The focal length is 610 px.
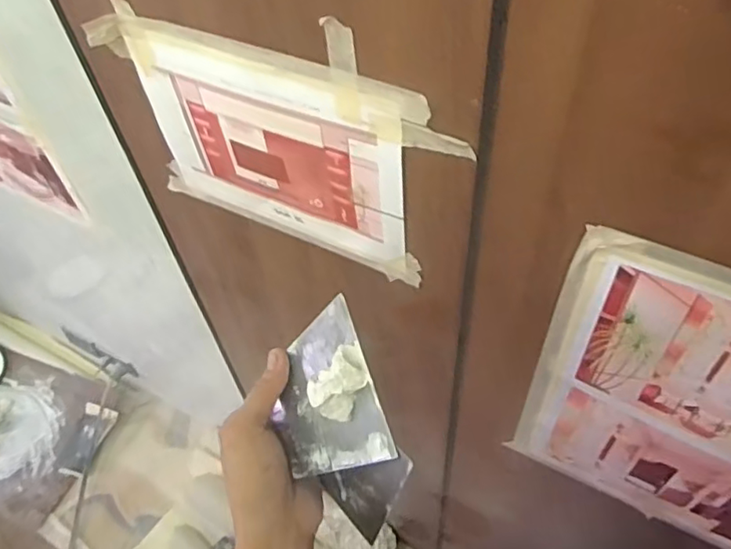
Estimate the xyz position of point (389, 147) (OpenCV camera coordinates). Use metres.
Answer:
(0.020, -0.105, 0.506)

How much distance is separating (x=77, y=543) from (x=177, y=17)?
1.451 meters

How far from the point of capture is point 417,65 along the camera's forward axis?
1.422ft

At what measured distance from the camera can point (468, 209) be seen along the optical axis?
0.513 m

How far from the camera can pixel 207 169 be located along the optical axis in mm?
679

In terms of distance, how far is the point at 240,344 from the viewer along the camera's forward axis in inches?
40.50

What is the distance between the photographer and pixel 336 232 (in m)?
0.641

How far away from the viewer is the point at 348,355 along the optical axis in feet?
1.267

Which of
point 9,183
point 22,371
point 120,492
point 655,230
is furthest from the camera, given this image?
point 22,371

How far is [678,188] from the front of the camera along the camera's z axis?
15.87 inches

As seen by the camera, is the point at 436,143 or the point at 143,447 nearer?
the point at 436,143

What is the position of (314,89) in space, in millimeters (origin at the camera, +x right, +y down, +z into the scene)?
(-42, -152, 502)

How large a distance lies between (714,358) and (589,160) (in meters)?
0.205

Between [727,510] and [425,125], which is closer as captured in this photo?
[425,125]

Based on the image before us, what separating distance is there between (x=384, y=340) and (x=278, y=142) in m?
0.314

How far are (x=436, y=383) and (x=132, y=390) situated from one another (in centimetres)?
123.0

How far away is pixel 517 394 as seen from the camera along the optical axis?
0.715 metres

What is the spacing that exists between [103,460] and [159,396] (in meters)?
0.214

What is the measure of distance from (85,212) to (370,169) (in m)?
0.606

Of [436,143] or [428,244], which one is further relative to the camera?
[428,244]

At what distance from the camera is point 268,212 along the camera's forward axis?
684 millimetres

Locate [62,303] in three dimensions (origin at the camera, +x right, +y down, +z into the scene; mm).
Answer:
(-917, 86, 1851)

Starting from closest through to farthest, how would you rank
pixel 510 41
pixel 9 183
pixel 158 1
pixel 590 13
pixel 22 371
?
pixel 590 13 < pixel 510 41 < pixel 158 1 < pixel 9 183 < pixel 22 371
